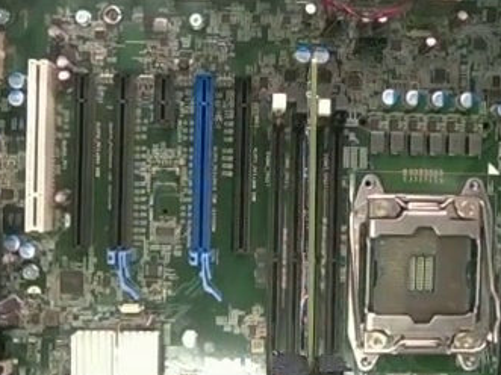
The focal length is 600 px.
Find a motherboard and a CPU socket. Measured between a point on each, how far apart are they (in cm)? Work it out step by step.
Motherboard: pixel (229, 183), depth ≈ 31.0 cm
CPU socket: pixel (424, 297), depth ≈ 31.3 cm
Difference in the image plane ≈ 11.8 cm
Depth difference = 31.3 - 31.0 = 0.3 cm
Total distance = √(difference in the image plane² + depth difference²) = √(11.8² + 0.3²) = 11.8 cm
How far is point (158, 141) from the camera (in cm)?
30.9
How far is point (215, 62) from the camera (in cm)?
31.0
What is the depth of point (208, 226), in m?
0.305
